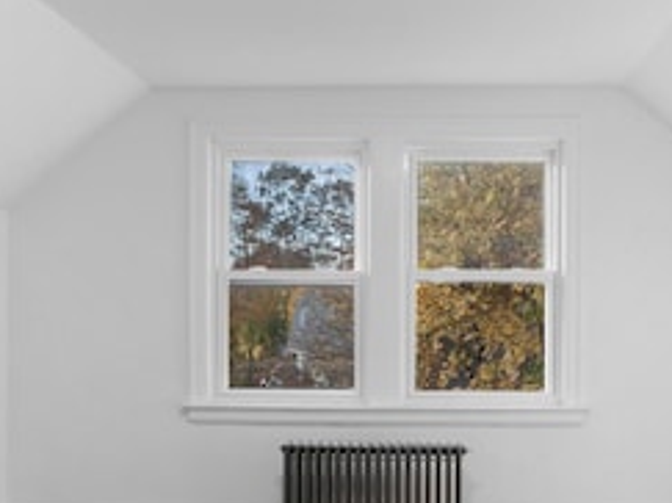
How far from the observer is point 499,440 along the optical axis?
4479 millimetres

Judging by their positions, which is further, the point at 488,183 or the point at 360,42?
the point at 488,183

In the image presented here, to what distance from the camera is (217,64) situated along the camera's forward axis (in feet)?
14.3

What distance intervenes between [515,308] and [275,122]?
164 centimetres

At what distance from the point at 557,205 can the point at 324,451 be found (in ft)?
5.94

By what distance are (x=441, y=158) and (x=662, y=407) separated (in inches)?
70.5

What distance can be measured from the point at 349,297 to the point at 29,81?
1892mm

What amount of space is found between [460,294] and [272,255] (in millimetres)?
1062

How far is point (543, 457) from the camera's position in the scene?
14.6ft

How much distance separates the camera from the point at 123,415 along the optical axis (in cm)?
474

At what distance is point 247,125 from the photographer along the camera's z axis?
15.6ft

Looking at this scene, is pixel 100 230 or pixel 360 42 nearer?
pixel 360 42

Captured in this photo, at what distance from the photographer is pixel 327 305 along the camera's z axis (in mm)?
4795

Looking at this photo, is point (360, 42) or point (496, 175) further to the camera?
point (496, 175)

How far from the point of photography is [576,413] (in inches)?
174

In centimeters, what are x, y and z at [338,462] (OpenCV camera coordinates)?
(3, 110, 441)

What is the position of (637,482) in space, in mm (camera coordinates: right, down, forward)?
(1607, 1227, 4369)

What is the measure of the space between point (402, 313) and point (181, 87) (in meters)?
1.70

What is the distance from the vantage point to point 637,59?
4.02 m

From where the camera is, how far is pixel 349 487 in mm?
4372

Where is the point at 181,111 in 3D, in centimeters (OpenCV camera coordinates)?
(-81, -74, 484)
